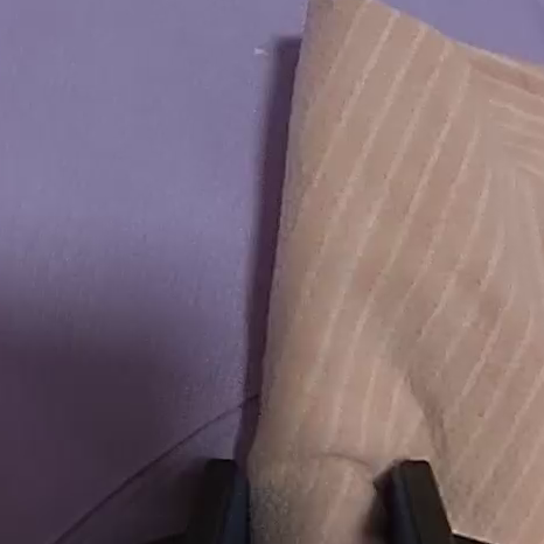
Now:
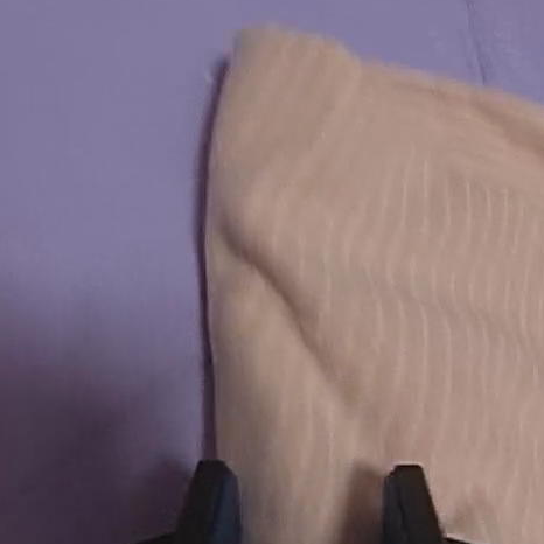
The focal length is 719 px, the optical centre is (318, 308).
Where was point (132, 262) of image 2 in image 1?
[165, 268]
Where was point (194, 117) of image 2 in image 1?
[242, 93]
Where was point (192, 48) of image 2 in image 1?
[239, 13]
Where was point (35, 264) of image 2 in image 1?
[46, 268]
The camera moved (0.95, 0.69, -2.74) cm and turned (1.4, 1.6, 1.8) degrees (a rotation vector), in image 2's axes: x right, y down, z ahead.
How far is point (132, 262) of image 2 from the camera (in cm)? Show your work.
Match in image 1: (165, 268)
Lens distortion: small
Corrected for the turn = (165, 268) rotated by (-1.4, -1.6, -1.8) degrees = (143, 291)
Parallax in y = 291 − 262 = 29 px
Pixels from centre = 291 − 308 = -17 px
Depth = (focal length × move down − pixels from centre × move ahead) ÷ parallax = (719 × 0.69 − (-17) × (-2.74)) ÷ 29 = (496.11 − 46.58) ÷ 29 = 449.53 ÷ 29 = 15.5 cm
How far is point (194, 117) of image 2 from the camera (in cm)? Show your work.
Match in image 1: (242, 93)
Lens distortion: too large to triangulate
Depth ≈ 17.3 cm
